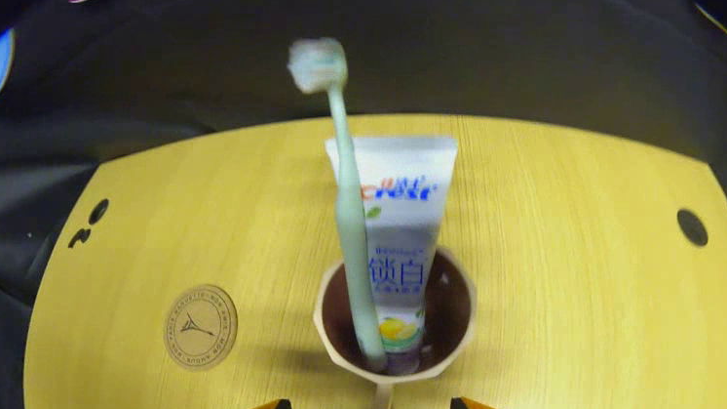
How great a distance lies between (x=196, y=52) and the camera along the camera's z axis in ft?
0.829

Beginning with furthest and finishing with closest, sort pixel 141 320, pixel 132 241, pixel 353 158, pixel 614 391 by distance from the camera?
pixel 132 241
pixel 141 320
pixel 614 391
pixel 353 158

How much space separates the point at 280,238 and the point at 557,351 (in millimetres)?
272

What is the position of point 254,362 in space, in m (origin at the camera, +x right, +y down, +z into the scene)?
(-0.092, 0.143, 0.217)

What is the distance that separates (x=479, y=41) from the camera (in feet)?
0.769

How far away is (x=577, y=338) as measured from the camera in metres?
0.187

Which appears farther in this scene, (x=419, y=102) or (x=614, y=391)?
(x=419, y=102)

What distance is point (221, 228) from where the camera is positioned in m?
0.319

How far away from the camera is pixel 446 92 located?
1.033ft

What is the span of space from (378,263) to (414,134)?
0.879 ft

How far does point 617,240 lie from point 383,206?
26.4 centimetres

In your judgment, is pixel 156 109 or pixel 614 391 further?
pixel 156 109

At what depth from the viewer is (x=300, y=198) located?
1.067 feet

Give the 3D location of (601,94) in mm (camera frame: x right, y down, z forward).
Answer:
(250, -153, 248)

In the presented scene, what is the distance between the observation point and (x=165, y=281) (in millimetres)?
287

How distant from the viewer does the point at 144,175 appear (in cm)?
43.5

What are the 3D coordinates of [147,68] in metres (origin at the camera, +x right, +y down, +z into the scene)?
(-0.235, -0.190, 0.260)

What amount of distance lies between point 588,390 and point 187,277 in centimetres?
39.3

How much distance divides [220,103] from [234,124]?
0.060m

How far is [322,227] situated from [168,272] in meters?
0.186

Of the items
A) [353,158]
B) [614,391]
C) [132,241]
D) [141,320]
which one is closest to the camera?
[353,158]

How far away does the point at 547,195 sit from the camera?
281 mm
